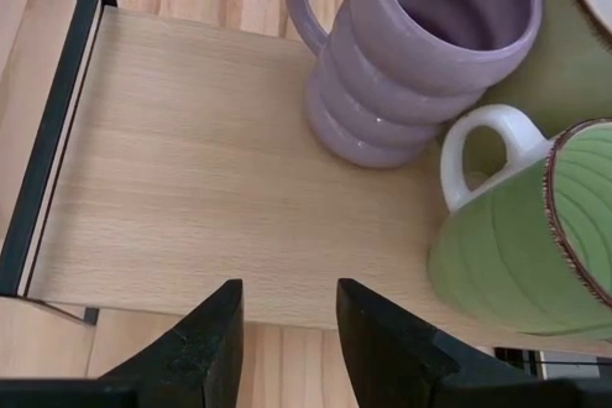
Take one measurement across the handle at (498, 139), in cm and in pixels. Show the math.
Physical size ≈ 5.4 cm
Edges: (442, 174), (530, 120)
Size in pixels = √((530 - 442)² + (174 - 120)²) = 103 px
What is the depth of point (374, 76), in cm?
18.5
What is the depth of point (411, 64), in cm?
17.0
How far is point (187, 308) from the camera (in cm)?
21.8
